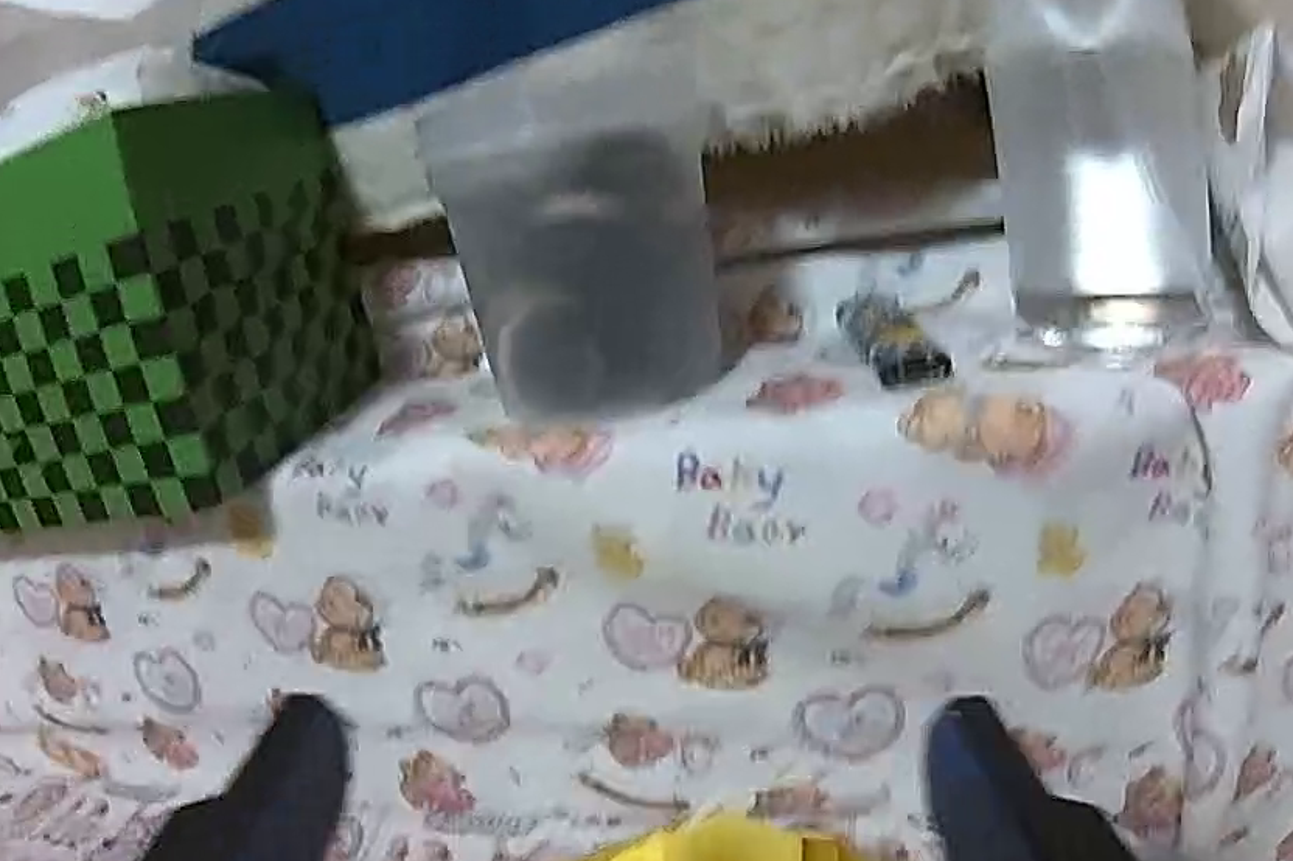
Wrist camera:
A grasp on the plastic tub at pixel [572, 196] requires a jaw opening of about 0.078 metres.
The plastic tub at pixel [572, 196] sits 0.271 metres from the camera.
